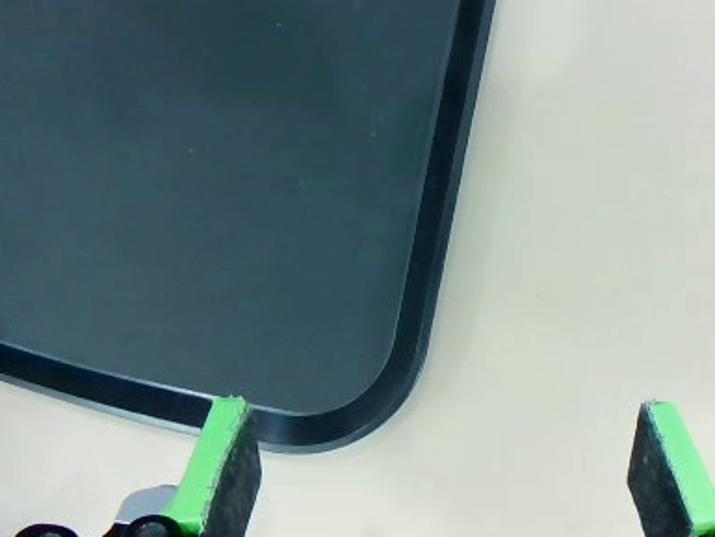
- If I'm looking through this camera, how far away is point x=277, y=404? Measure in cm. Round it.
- 31 cm
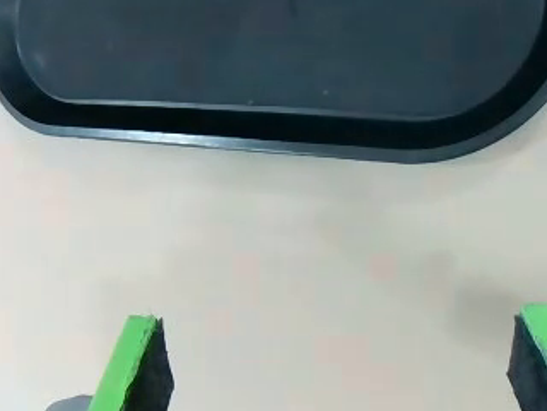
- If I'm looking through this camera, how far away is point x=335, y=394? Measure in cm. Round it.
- 23 cm
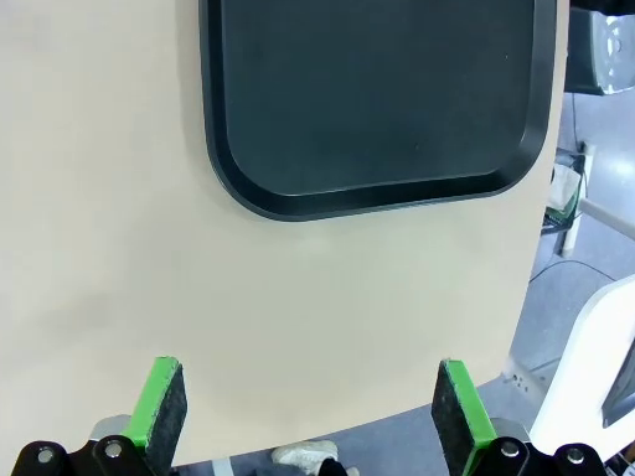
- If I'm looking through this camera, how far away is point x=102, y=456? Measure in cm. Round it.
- 9 cm
